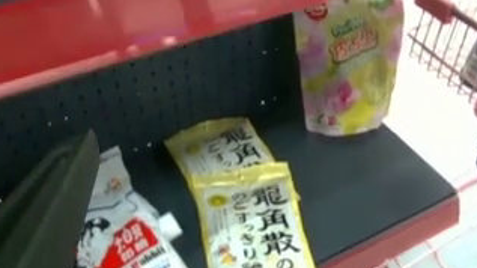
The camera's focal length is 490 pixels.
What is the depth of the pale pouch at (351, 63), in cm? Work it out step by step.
True size ≈ 14.8 cm
Opposite edges: (300, 69), (397, 59)
Size in pixels = sqrt((397 - 300)^2 + (69 - 59)^2) = 98 px
Depth = focal length * true size / size in pixels = 490 * 14.8 / 98 = 74.0 cm
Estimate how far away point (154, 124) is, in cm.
70.5
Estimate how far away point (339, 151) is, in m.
0.731
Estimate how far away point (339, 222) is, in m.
0.645
